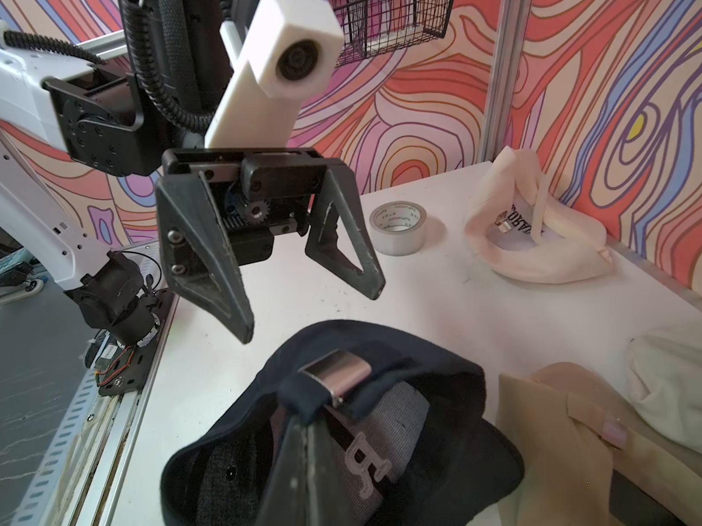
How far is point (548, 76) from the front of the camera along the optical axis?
57.8 cm

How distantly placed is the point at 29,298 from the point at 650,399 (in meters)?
1.044

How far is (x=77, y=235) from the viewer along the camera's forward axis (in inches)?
13.10

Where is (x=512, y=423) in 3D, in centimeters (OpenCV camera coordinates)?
(12.0, 11.4, 24.3)

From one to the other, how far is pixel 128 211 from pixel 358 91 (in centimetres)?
58.5

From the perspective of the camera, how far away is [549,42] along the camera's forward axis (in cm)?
56.1

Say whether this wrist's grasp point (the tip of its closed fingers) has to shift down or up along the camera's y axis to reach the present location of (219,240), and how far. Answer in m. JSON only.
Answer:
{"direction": "up", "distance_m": 0.060}

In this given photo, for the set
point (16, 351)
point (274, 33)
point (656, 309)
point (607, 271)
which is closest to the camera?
point (274, 33)

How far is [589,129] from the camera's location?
529 mm

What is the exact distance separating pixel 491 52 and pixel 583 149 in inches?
10.10

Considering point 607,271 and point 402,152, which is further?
point 402,152

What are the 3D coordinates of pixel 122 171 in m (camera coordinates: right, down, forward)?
(-0.178, -0.067, 0.207)

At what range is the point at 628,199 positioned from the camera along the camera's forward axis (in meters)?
0.494

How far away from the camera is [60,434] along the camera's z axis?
35.9 cm

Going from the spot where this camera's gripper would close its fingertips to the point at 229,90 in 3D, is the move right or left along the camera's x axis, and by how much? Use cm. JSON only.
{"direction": "left", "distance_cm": 4.6}

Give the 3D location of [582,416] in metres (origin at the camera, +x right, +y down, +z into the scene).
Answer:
(0.168, 0.106, 0.244)

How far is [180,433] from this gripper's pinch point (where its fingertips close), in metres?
0.361

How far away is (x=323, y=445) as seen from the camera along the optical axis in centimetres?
7.7

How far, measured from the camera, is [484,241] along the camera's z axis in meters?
0.471

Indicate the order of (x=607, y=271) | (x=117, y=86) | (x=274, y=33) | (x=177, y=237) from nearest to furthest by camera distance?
(x=274, y=33) < (x=177, y=237) < (x=117, y=86) < (x=607, y=271)

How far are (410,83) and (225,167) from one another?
1.931 ft

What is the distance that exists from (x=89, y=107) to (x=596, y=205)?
2.238 ft

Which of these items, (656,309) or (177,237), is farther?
(656,309)

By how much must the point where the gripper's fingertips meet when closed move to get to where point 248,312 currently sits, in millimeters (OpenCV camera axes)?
(-31, -31, 27)

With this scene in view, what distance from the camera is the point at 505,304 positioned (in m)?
0.434

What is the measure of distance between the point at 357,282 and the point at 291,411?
105mm

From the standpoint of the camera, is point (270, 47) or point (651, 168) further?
point (651, 168)
